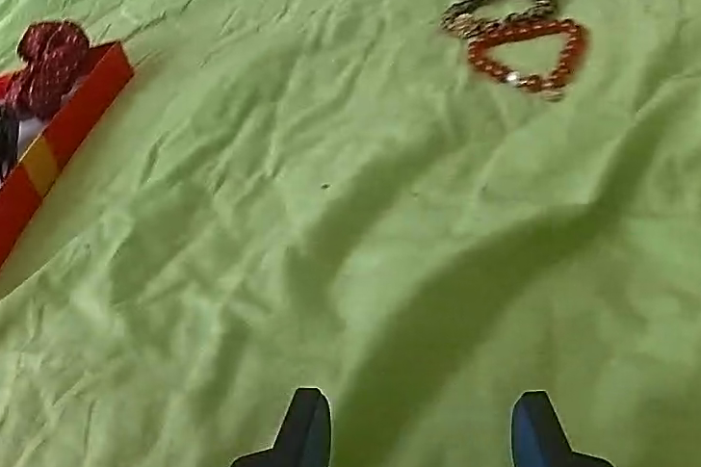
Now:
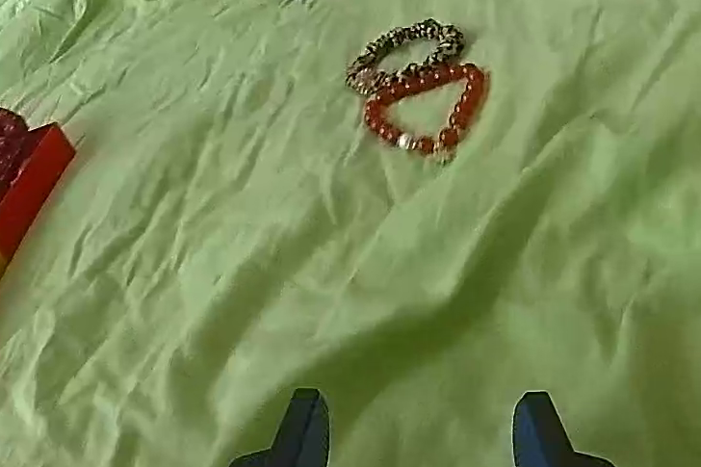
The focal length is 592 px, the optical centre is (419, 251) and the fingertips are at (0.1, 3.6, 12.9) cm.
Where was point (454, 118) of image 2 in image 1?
[561, 63]
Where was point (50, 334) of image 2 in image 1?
[127, 234]
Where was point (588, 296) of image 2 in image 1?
out of view
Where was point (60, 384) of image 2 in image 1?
[139, 284]
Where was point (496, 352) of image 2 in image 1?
[633, 255]
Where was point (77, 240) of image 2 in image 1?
[150, 150]
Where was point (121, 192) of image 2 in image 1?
[204, 105]
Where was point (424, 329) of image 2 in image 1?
[563, 233]
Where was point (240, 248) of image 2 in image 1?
[351, 159]
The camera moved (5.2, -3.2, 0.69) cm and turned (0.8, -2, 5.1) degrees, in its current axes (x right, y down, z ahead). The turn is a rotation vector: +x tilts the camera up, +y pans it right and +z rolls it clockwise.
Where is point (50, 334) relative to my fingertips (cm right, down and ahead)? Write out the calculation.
In image 1: (127, 234)
Lens distortion: too large to triangulate
Depth ~ 23.8 cm
Right of the camera ~ -17.4 cm
Down from the camera ~ 3.9 cm
Offset = (right, down, depth) - fingertips = (-17.4, 3.9, 23.8) - (0.1, 3.6, 12.9) = (-17.5, 0.3, 10.9) cm
If I closed now, would that point be between the fingertips? no
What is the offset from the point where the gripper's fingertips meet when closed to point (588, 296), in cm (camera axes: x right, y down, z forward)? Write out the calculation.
In image 1: out of view, so can't triangulate
Depth ~ 17.1 cm
Right of the camera = (x - centre x) * depth / focal length = (588 - 419) * 17.1 / 592 = 4.9 cm
Down from the camera = (y - centre y) * depth / focal length = (296 - 251) * 17.1 / 592 = 1.3 cm
Offset = (right, down, depth) - fingertips = (4.9, 1.3, 17.1) - (0.1, 3.6, 12.9) = (4.8, -2.3, 4.2) cm
If I closed now, would that point be between the fingertips? no
